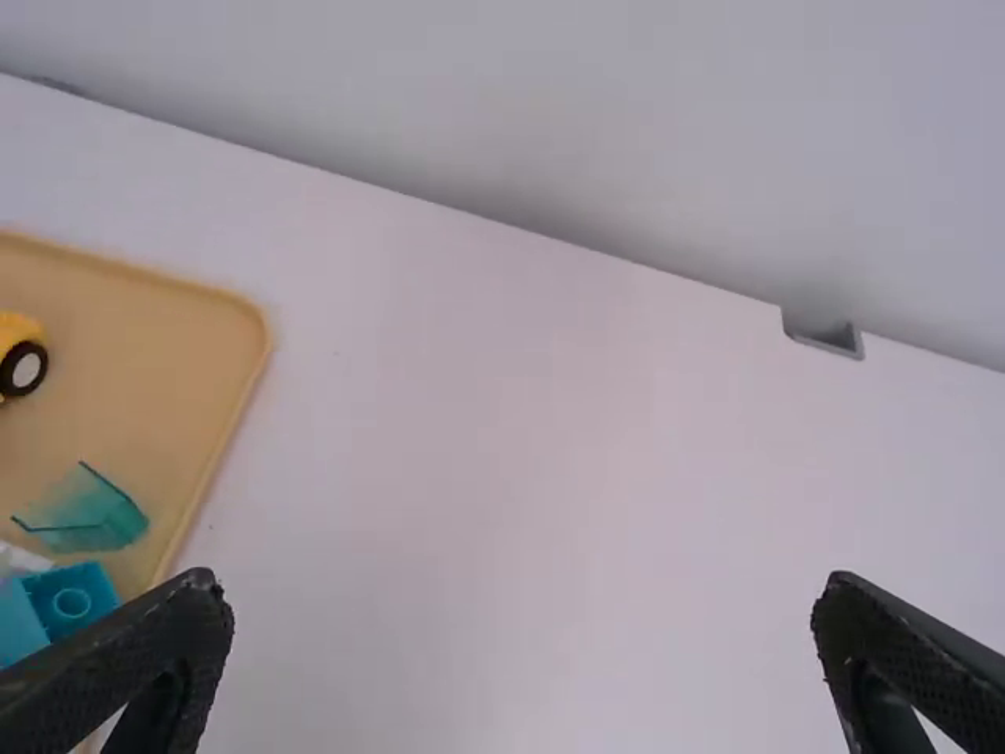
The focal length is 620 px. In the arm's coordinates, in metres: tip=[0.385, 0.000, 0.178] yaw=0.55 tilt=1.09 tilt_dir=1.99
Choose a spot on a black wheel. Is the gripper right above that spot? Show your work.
Black wheel: at (18, 355)
Going straight down, the gripper lands at: (406, 738)
Error right in the picture ≈ -0.200 m
Error up in the picture ≈ 0.151 m
Picture right, in the arm's axes = (cos(yaw), sin(yaw)) = (cos(0.55), sin(0.55)) = (0.853, 0.523)
Picture up, in the arm's axes = (-sin(yaw), cos(yaw)) = (-0.523, 0.853)
Move = error right * picture right + error up * picture up = -0.200 * (0.853, 0.523) + 0.151 * (-0.523, 0.853) = (-0.250, 0.024) m
New position = tip + move = (0.385, 0.000) + (-0.250, 0.024) = (0.135, 0.024) m
Length of the move = sqrt((-0.250)^2 + 0.024^2) = 0.251 m
Lined up (within 0.02 m)? 0.251 >= 0.02, so no
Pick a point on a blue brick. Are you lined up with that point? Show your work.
Blue brick: at (68, 600)
Going straight down, the gripper lands at: (406, 738)
Error right in the picture ≈ -0.141 m
Error up in the picture ≈ 0.043 m
Picture right, in the arm's axes = (cos(yaw), sin(yaw)) = (cos(0.55), sin(0.55)) = (0.853, 0.523)
Picture up, in the arm's axes = (-sin(yaw), cos(yaw)) = (-0.523, 0.853)
Move = error right * picture right + error up * picture up = -0.141 * (0.853, 0.523) + 0.043 * (-0.523, 0.853) = (-0.143, -0.037) m
New position = tip + move = (0.385, 0.000) + (-0.143, -0.037) = (0.242, -0.037) m
Length of the move = sqrt((-0.143)^2 + (-0.037)^2) = 0.148 m
Lined up (within 0.02 m)? 0.148 >= 0.02, so no
